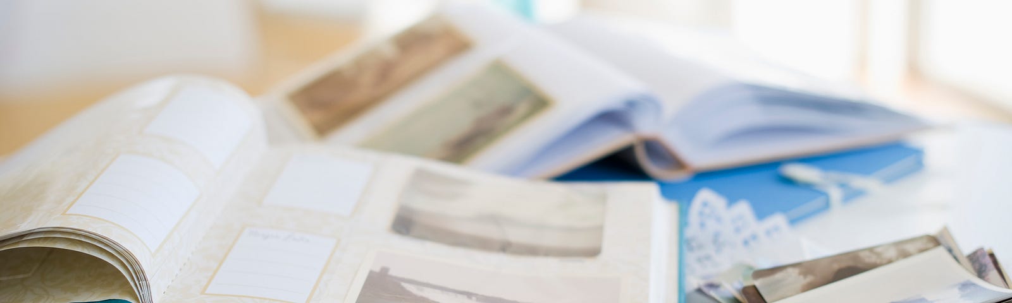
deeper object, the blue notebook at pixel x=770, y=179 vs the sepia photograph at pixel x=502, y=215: The blue notebook
